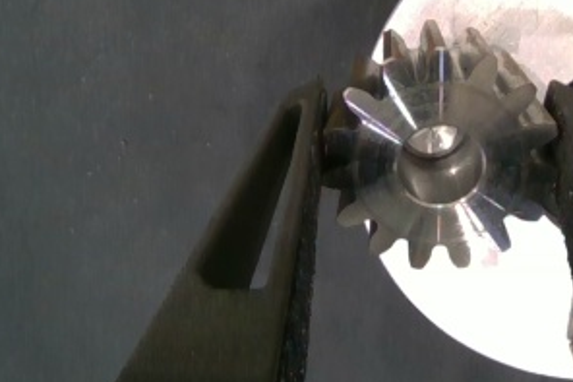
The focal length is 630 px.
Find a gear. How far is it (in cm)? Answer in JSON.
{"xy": [444, 138], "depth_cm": 10.7}
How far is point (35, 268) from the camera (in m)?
0.178
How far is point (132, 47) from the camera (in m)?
0.158
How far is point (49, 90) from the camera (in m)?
0.161
